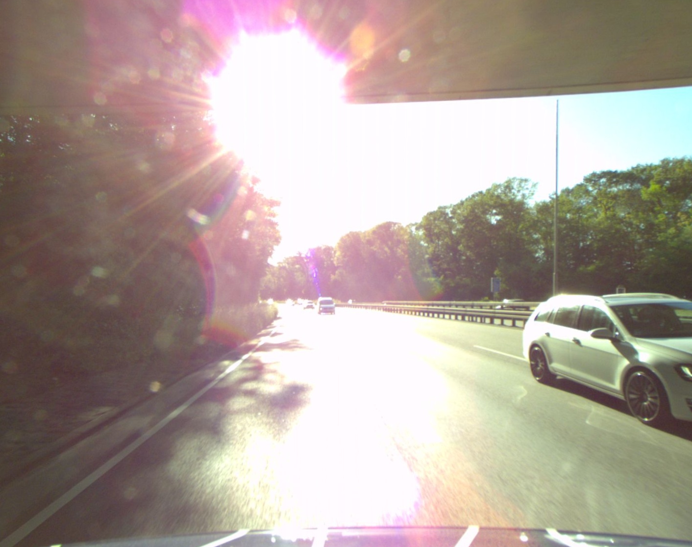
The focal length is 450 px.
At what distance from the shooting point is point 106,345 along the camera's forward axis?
36.5 ft

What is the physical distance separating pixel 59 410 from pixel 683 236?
8075 cm

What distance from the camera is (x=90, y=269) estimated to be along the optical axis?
16.1 m

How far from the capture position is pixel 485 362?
1104 cm

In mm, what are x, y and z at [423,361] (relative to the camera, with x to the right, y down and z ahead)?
(1910, 2262, 11266)

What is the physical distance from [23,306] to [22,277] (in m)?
2.12

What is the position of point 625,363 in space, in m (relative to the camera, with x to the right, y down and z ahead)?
(4.06, 1.33, 6.69)

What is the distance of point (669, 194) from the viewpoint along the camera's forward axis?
77.1m

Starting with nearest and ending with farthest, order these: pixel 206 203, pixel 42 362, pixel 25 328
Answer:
1. pixel 42 362
2. pixel 25 328
3. pixel 206 203

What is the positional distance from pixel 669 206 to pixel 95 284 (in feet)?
294

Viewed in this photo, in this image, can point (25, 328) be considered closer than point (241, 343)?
Yes

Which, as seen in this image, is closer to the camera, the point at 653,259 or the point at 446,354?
the point at 446,354

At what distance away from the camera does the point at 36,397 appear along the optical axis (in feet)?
26.1

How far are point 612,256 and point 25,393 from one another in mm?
88965

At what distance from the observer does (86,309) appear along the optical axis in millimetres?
14483

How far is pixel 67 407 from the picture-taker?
6.53 m

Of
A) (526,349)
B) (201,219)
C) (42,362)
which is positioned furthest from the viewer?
(201,219)

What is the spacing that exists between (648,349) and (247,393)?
21.4 feet

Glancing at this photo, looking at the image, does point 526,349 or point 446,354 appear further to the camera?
point 446,354

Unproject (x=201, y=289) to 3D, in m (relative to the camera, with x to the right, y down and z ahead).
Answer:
(-10.03, 1.15, 29.92)

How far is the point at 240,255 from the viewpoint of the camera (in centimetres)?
4107

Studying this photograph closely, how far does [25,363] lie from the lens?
925cm

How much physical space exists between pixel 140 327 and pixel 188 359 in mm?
2727
